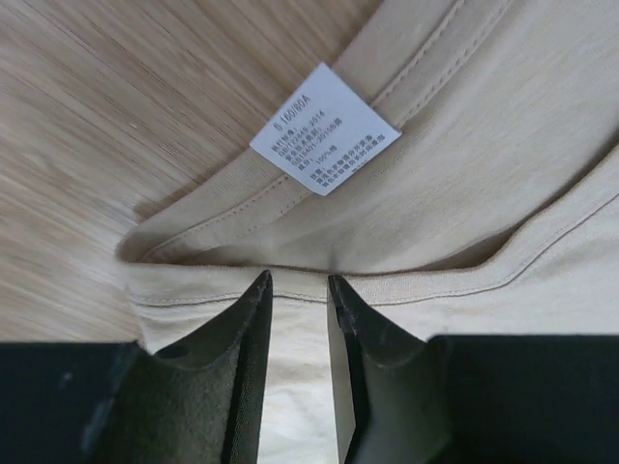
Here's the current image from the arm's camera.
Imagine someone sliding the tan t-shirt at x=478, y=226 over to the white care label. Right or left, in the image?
Left.
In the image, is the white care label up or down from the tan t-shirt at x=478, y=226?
Up.
